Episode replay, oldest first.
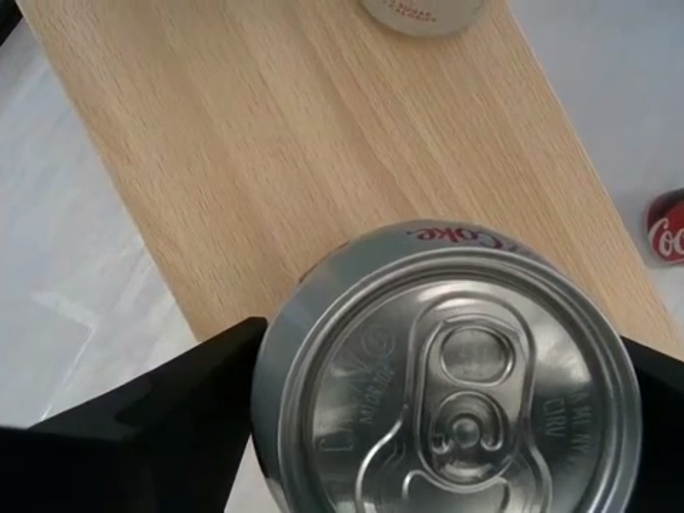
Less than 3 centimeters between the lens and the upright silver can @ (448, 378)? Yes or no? no
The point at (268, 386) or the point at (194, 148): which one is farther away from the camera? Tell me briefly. The point at (194, 148).
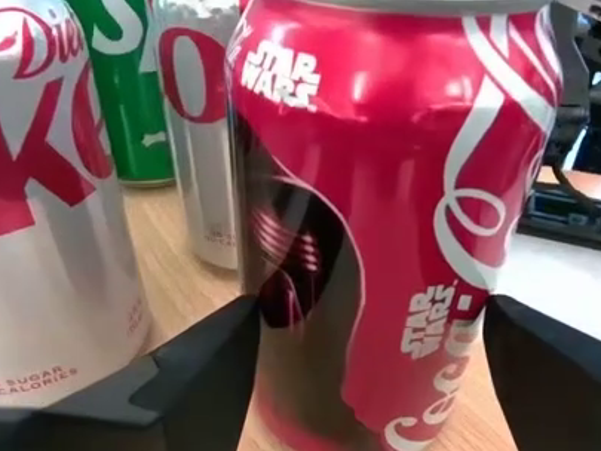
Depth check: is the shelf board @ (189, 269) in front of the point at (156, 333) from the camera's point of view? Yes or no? no
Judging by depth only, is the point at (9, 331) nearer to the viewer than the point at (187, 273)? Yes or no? yes
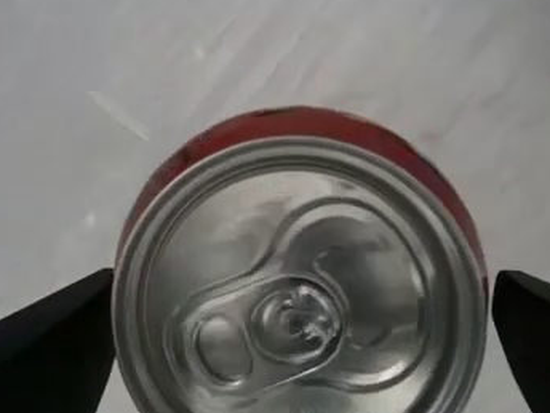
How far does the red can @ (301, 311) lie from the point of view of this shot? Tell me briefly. Around 9.3 centimeters.
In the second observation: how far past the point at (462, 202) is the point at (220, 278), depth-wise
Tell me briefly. I'd say 11.8 centimeters.
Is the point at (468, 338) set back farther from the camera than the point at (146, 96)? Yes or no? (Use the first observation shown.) no
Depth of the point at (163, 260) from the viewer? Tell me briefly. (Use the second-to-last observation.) Its depth is about 20.8 centimeters.
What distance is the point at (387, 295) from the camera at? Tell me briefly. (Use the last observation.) About 9.3 centimeters from the camera.
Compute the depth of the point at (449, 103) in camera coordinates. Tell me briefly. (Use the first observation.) Around 21.1 centimeters.
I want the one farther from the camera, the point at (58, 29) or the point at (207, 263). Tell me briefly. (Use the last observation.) I think the point at (58, 29).
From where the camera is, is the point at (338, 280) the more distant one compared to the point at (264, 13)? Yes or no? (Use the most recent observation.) no
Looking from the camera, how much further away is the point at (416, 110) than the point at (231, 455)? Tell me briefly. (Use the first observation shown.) Roughly 12.0 centimeters.
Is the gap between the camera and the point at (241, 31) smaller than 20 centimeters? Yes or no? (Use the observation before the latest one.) yes
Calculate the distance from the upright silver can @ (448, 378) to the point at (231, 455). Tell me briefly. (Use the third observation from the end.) I get 4.6 centimeters.
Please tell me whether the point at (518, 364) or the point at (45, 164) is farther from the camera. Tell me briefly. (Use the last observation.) The farther one is the point at (45, 164).
